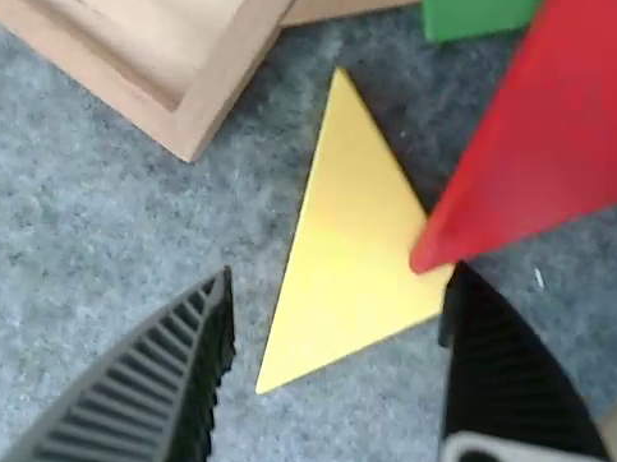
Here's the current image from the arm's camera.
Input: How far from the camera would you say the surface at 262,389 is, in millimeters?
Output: 164 millimeters from the camera.
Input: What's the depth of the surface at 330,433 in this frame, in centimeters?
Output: Somewhere near 17.1 centimeters.
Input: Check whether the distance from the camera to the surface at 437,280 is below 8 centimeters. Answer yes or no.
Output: No
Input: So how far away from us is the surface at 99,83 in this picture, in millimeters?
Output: Looks like 140 millimeters.
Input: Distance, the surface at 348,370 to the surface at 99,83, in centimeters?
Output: ~10.1 centimeters
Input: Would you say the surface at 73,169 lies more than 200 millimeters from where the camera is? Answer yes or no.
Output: No
